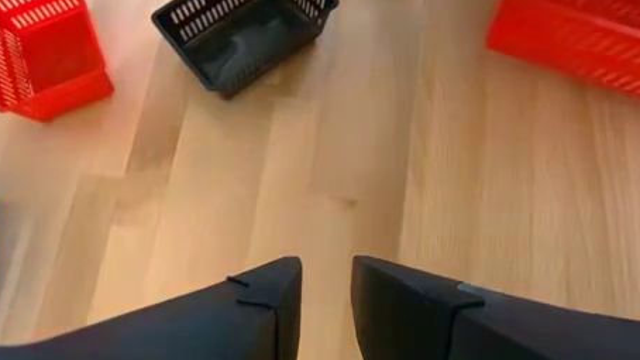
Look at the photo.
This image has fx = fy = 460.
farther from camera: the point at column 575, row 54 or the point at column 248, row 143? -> From the camera's viewpoint, the farther of the point at column 575, row 54 and the point at column 248, row 143 is the point at column 248, row 143.
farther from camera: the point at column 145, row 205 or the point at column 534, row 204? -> From the camera's viewpoint, the farther of the point at column 145, row 205 and the point at column 534, row 204 is the point at column 145, row 205.
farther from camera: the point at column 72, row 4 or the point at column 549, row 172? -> From the camera's viewpoint, the farther of the point at column 72, row 4 and the point at column 549, row 172 is the point at column 72, row 4.
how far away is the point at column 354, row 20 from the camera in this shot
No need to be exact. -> The range from the camera to the point at column 354, row 20 is 21 inches.
